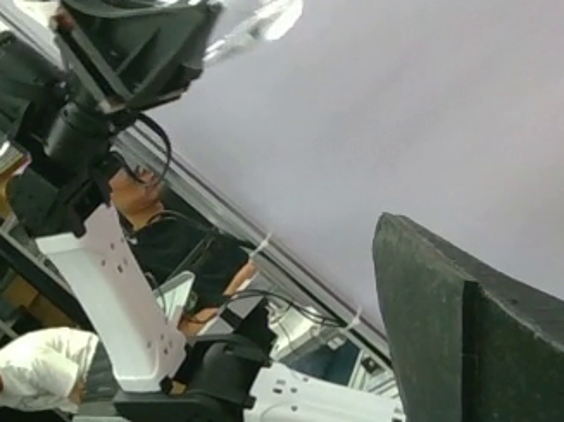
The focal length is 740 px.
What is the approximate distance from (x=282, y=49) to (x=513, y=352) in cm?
77.8

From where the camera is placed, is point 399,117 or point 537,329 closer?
point 537,329

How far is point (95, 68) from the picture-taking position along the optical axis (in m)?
0.507

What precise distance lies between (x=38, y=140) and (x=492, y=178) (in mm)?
504

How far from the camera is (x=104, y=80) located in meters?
0.509

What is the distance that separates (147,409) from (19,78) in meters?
0.322

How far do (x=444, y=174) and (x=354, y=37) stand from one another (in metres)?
0.190

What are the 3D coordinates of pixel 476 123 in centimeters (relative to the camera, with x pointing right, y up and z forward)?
(20.6, 9.6, 82.1)

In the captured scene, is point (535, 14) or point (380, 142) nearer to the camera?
point (535, 14)

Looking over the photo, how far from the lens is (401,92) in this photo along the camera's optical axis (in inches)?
32.59

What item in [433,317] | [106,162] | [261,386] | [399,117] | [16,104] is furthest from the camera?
[399,117]

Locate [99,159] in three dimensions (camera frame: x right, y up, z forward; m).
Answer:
(-0.149, 0.042, 0.589)

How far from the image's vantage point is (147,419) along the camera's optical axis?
690 millimetres

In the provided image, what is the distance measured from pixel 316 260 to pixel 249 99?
0.245 metres

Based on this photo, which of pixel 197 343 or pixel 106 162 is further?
pixel 197 343

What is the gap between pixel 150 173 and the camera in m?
1.020

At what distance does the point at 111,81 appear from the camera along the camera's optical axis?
0.498 m

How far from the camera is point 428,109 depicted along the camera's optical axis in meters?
0.828

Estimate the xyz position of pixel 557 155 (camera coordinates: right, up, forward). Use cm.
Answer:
(28.4, 6.0, 81.3)

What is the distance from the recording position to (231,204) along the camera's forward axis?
3.280 ft

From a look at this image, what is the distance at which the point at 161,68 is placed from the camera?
1.576ft

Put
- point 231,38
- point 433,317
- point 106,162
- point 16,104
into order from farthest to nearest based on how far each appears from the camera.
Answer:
point 106,162 > point 16,104 > point 231,38 > point 433,317

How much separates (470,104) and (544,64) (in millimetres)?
85
